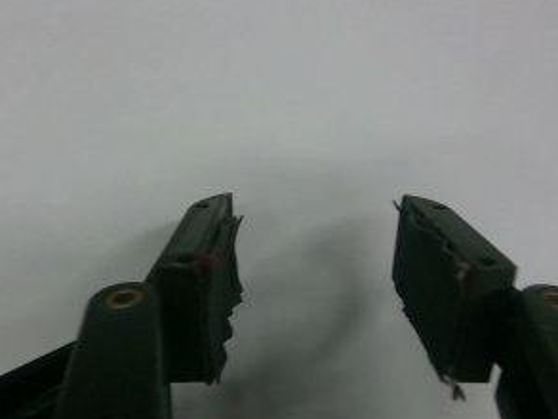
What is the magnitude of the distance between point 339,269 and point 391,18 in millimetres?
116

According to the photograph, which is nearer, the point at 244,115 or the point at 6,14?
the point at 244,115

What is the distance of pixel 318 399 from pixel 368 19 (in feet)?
0.48

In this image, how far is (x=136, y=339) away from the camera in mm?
60

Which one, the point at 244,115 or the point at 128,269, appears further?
the point at 244,115

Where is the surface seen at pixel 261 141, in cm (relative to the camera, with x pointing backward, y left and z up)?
(-14.0, 0.6, 2.3)

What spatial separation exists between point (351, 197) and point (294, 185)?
0.72 inches

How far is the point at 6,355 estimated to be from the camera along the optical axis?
104mm

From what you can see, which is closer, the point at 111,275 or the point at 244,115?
the point at 111,275

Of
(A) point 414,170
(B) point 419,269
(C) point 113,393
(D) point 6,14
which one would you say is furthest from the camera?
(D) point 6,14

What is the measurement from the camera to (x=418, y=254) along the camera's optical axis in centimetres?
8.7

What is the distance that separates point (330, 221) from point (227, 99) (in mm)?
59

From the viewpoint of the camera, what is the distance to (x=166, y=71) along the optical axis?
0.15 meters

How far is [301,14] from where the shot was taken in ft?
0.57

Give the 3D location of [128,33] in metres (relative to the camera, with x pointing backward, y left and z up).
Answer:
(-0.163, 0.059, 0.069)

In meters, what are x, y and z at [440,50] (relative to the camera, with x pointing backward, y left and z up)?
(-0.165, -0.065, 0.063)

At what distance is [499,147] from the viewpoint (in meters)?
0.14

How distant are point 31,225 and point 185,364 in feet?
0.25

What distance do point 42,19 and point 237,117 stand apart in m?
0.09

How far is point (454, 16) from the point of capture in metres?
0.18

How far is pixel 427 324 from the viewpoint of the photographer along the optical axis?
8.3 cm

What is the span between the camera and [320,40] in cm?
16.5

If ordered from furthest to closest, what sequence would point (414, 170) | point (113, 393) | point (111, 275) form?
point (414, 170)
point (111, 275)
point (113, 393)
